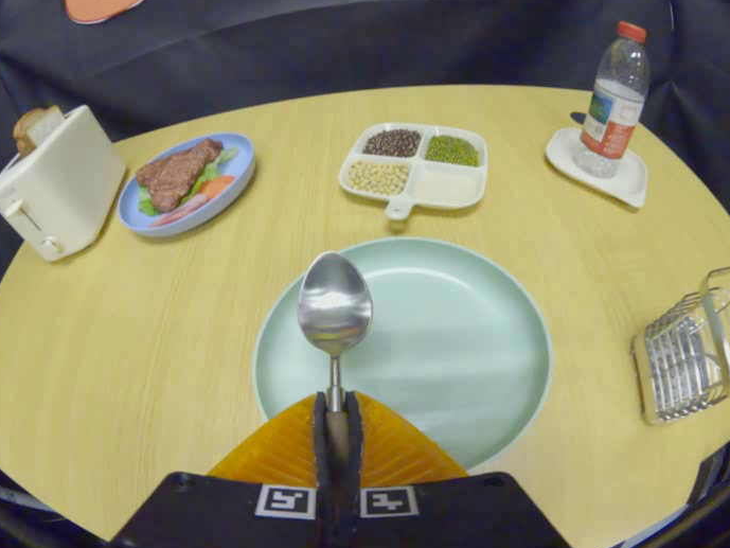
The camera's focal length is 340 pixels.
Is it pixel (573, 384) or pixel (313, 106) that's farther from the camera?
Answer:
Pixel (313, 106)
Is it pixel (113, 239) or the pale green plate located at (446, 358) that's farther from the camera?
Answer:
Pixel (113, 239)
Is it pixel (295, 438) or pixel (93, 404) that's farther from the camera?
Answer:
Pixel (93, 404)
